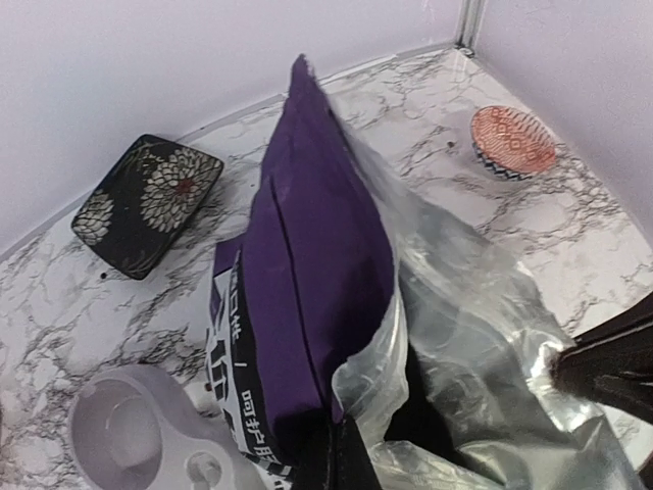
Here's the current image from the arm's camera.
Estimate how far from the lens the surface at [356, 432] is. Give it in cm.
8.1cm
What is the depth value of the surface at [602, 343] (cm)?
9.0cm
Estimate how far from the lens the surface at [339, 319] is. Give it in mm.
97mm
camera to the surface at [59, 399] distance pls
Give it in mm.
322mm
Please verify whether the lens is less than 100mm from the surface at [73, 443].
Nope
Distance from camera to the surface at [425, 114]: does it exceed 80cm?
Nope
